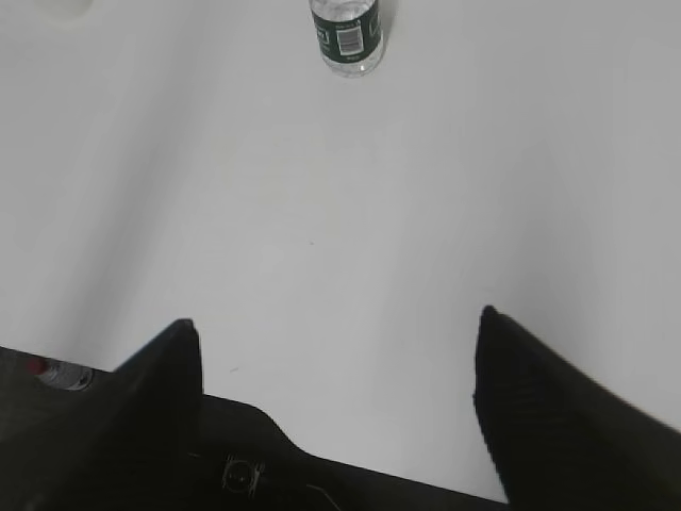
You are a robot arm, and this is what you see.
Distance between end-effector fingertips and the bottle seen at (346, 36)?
35.3 cm

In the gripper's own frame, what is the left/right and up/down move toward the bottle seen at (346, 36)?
right 1.4 cm; up 4.5 cm

